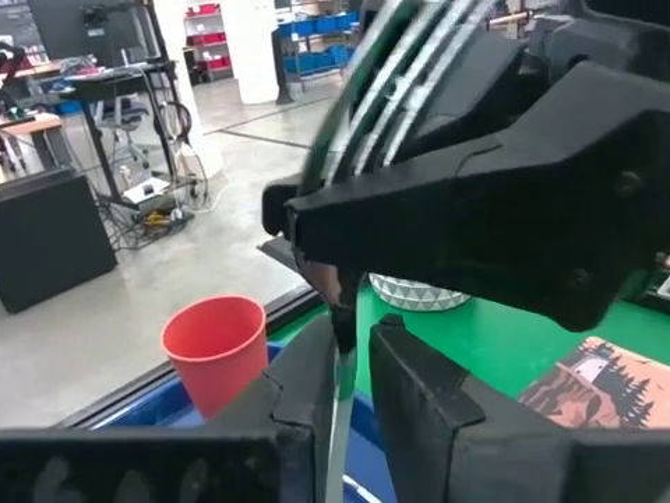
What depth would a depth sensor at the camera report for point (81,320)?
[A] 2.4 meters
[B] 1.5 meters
[A]
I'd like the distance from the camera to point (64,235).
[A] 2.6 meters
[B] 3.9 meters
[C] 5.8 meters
[A]
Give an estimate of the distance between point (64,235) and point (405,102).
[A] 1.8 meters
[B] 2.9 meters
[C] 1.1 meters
[B]
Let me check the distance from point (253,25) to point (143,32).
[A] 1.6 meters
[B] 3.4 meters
[B]
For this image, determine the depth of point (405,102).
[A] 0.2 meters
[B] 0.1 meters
[B]
